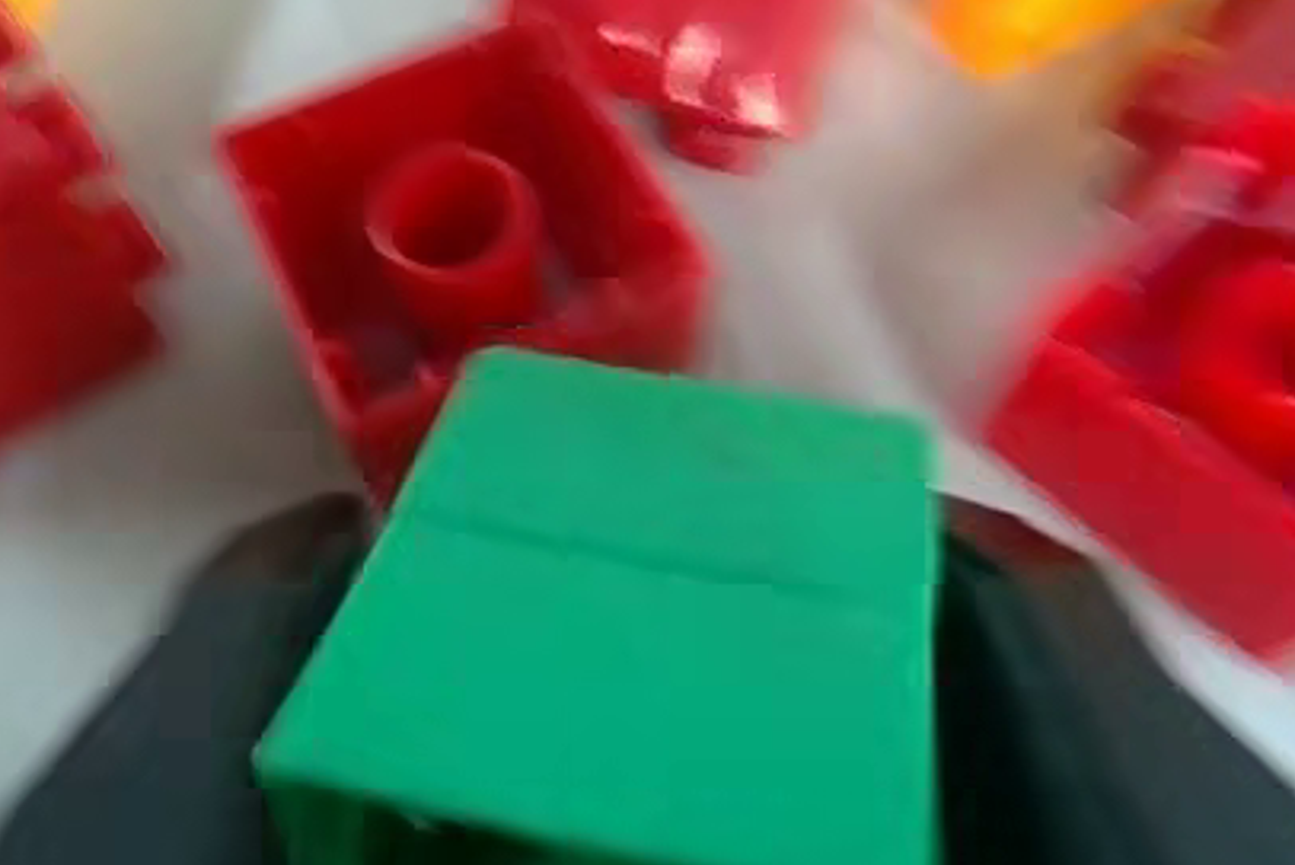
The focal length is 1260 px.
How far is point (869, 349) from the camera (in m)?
0.12
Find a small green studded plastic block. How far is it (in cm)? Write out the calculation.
Location: (617, 748)
Endpoints: (281, 705), (935, 832)
Size in pixels = sqrt((935 - 281)^2 + (832 - 705)^2) = 666 px
Physical size ≈ 3.3 cm
Depth = focal length * physical size / size in pixels = 1260 * 3.3 / 666 = 6.2 cm
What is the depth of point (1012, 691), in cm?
7.2
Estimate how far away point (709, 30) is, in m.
0.12
